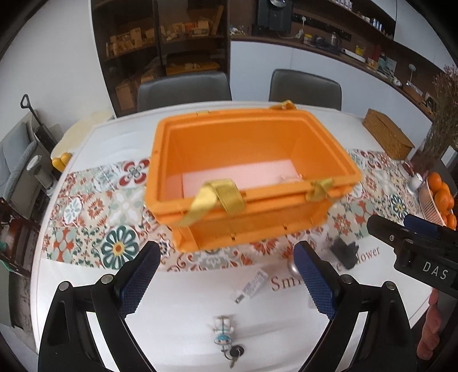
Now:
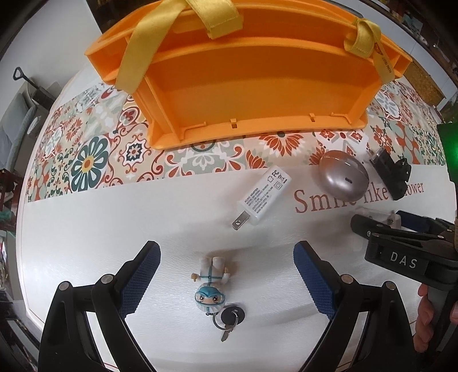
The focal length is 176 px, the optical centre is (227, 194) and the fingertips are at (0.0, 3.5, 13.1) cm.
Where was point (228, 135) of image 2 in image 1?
[229, 244]
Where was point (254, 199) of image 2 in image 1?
[247, 289]
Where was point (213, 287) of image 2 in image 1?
[225, 335]
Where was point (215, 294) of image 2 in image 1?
[227, 338]
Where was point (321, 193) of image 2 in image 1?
[289, 277]
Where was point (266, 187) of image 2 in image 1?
[254, 281]
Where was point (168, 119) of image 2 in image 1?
[192, 235]
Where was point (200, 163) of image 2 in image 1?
[211, 262]
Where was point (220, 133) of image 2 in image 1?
[224, 243]
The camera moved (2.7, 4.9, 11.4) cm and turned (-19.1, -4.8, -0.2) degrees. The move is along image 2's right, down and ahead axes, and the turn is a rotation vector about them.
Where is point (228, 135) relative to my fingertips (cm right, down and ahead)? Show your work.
Same point in image 1: (229, 244)
Lens distortion: too large to triangulate
Depth ≈ 17.8 cm
Right of the camera ≈ 0.2 cm
Down from the camera ≈ -6.2 cm
Offset = (right, down, depth) − fingertips = (0.2, -6.2, 17.8) − (0.0, 3.5, 13.1) = (0.2, -9.7, 4.7) cm
Would closing now pinch that exact spot? no
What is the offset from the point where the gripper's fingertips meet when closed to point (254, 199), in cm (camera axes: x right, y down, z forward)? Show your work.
Same point in image 1: (247, 289)
Lens distortion: too large to triangulate
Depth ≈ 13.5 cm
Right of the camera = (x − centre x) × depth ÷ focal length = (254 − 227) × 13.5 ÷ 176 = 2.1 cm
Down from the camera = (y − centre y) × depth ÷ focal length = (199 − 194) × 13.5 ÷ 176 = 0.4 cm
Offset = (right, down, depth) − fingertips = (2.1, 0.4, 13.5) − (0.0, 3.5, 13.1) = (2.1, -3.1, 0.4) cm
Would closing now pinch that exact spot? no
